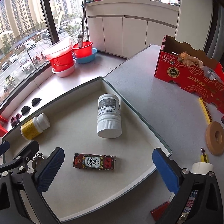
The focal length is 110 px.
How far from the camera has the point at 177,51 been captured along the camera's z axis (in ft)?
1.131

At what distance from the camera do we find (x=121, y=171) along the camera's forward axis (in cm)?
14.9

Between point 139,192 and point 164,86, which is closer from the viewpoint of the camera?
point 139,192

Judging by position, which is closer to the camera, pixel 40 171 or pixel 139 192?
pixel 40 171

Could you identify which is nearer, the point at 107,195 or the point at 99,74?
the point at 107,195

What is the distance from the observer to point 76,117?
8.07 inches

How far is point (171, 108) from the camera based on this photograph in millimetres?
220

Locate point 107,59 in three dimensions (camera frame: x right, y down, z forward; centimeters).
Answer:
(-6.5, -73.2, 134.7)

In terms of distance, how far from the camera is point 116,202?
0.123m

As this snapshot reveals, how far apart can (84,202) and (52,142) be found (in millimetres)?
124

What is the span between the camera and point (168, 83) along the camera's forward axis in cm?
26.8

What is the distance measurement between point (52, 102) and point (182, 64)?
31.3 centimetres

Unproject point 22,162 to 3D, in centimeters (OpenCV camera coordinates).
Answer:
(-10.4, 5.7, 7.8)

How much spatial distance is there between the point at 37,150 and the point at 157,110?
23.7 cm

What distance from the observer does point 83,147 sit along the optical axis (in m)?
0.172

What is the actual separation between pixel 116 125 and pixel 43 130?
15.6cm

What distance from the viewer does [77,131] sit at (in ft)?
0.617
